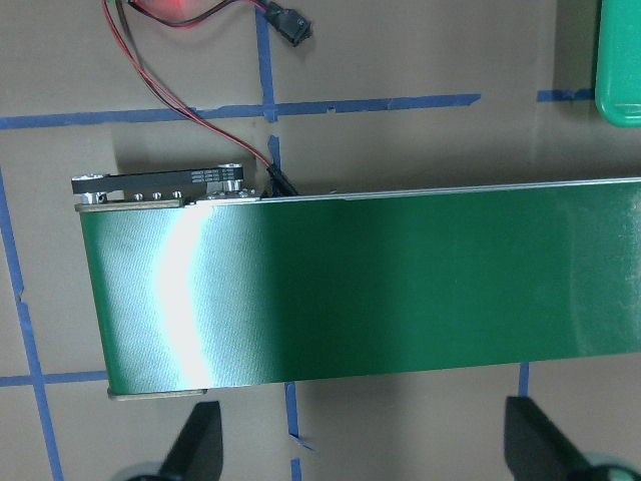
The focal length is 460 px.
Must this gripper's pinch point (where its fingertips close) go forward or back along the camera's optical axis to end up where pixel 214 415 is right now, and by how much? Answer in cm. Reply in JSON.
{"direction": "back", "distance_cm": 2.2}

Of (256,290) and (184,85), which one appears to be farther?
(184,85)

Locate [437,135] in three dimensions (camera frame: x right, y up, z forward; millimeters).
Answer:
(102, 95, 415)

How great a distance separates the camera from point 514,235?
1.194 ft

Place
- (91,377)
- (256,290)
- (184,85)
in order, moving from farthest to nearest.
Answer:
1. (91,377)
2. (184,85)
3. (256,290)

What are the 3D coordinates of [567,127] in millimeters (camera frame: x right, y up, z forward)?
(221, 104, 421)

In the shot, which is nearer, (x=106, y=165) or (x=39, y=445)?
(x=106, y=165)

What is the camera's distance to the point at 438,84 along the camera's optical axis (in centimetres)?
40.5

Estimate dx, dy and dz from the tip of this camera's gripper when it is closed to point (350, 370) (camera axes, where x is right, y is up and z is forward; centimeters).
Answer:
(0.9, -4.7, 22.0)

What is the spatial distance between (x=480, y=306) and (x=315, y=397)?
0.193m

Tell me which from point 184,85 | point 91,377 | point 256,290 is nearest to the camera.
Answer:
point 256,290

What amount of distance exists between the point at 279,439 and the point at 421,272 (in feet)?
0.796

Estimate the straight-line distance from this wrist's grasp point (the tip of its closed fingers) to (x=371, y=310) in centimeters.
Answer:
21.2

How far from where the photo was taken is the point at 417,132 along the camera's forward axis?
0.414 meters

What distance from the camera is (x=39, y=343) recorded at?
0.437m

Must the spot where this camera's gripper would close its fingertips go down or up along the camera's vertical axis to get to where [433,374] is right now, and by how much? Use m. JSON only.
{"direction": "down", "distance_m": 0.076}

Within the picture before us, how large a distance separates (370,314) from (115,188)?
21.6cm

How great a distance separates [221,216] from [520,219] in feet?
0.753

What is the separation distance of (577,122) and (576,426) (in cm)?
31.7

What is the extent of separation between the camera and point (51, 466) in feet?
1.536

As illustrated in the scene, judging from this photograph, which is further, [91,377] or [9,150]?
[91,377]

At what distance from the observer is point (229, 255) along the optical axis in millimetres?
354

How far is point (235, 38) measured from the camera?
38.6 cm

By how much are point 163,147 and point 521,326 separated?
0.338 meters

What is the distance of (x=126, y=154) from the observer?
0.403m

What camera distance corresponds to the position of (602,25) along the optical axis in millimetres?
382

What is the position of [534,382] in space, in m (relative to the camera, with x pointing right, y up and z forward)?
(0.218, -0.144, 0.479)
